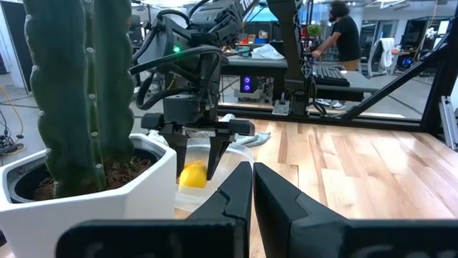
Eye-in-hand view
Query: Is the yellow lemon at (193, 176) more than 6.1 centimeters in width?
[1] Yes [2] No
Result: 2
